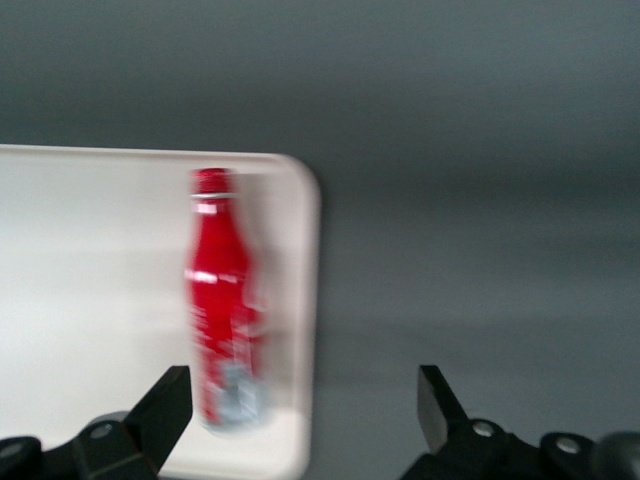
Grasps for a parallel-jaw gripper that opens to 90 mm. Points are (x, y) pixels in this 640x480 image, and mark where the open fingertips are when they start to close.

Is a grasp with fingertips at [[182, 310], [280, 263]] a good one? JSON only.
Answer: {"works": true}

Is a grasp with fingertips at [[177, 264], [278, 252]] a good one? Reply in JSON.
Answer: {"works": true}

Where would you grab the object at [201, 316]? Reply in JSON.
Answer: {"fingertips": [[179, 287], [284, 301]]}

